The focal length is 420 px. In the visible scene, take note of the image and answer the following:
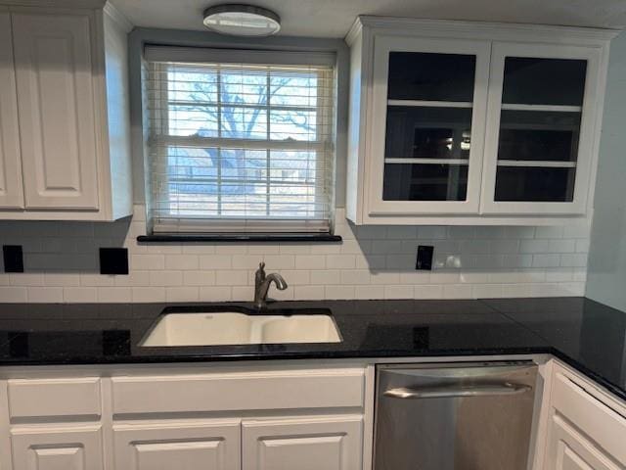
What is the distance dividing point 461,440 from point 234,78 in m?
1.79

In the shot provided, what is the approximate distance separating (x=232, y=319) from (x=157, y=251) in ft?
1.56

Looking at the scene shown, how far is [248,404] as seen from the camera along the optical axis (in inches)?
58.9

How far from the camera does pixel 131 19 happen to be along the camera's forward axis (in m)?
1.75

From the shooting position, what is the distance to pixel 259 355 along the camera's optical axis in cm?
146

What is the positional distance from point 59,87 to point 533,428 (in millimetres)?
2203

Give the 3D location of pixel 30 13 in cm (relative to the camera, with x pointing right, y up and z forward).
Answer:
(-103, 81, 154)

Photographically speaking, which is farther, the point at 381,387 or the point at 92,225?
the point at 92,225

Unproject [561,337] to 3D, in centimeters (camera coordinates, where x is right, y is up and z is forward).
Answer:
(98, -40, 166)

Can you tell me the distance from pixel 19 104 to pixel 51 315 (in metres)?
0.86

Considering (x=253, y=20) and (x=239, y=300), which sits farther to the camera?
(x=239, y=300)

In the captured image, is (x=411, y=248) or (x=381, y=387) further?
(x=411, y=248)

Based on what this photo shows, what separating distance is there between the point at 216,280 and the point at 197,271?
101 mm

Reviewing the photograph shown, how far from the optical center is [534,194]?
183 cm

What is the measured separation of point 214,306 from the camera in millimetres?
1968

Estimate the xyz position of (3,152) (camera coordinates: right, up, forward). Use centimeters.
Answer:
(-117, 31, 160)

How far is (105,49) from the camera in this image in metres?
1.59

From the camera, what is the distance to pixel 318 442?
5.07ft

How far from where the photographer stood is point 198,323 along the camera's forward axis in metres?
1.94

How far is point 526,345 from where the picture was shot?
1579 mm

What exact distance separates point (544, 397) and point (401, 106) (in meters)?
1.25
